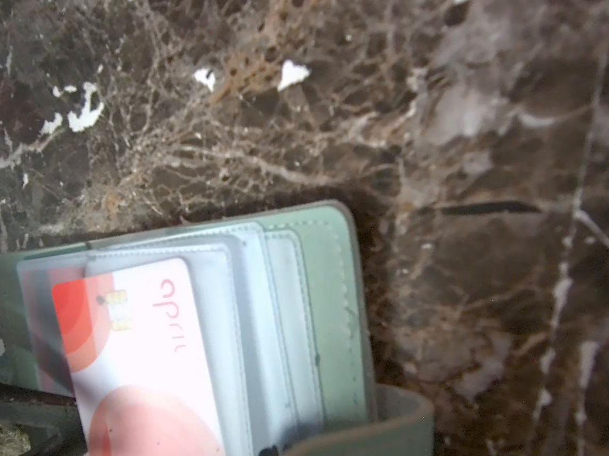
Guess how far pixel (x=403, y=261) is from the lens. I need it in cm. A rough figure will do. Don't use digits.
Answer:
Eight centimetres
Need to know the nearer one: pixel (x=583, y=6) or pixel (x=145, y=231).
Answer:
Pixel (x=583, y=6)
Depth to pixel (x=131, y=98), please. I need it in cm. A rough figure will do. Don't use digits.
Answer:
Twelve centimetres
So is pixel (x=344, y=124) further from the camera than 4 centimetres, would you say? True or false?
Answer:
True
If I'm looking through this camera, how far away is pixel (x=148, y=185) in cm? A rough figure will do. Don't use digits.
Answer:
Twelve centimetres
